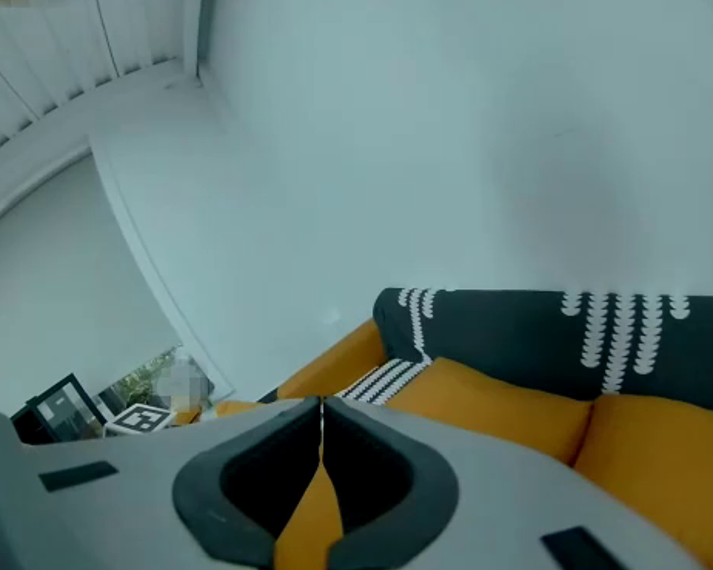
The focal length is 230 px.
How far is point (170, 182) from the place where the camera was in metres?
1.263

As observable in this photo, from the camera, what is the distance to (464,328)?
748 millimetres

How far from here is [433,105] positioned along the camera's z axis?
0.552m

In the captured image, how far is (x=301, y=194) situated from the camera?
120.7cm

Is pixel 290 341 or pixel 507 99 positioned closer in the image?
pixel 507 99

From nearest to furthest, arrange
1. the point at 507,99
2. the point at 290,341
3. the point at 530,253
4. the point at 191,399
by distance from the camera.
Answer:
the point at 507,99 → the point at 530,253 → the point at 191,399 → the point at 290,341

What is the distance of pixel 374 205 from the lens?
2.898 feet

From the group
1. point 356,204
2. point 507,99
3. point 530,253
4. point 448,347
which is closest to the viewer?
point 507,99

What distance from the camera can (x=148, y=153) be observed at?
3.789ft

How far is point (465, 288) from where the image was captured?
75.3 centimetres

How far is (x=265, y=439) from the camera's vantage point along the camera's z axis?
65mm

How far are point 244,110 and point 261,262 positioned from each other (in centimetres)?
110.2

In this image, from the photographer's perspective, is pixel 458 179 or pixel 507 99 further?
pixel 458 179

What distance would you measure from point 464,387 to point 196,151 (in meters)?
2.103

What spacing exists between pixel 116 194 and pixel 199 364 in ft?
4.551

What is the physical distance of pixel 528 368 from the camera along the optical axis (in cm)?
58.0

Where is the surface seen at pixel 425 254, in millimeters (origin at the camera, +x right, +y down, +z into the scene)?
(245, -105, 815)

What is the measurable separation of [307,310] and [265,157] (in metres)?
1.147

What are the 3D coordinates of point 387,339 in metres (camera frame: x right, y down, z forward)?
(0.147, 0.255, 1.083)

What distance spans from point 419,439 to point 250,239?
5.748 feet

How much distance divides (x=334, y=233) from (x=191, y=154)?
4.357ft

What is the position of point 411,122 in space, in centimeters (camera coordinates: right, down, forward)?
(18.2, -48.9, 62.6)

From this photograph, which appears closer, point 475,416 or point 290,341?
point 475,416
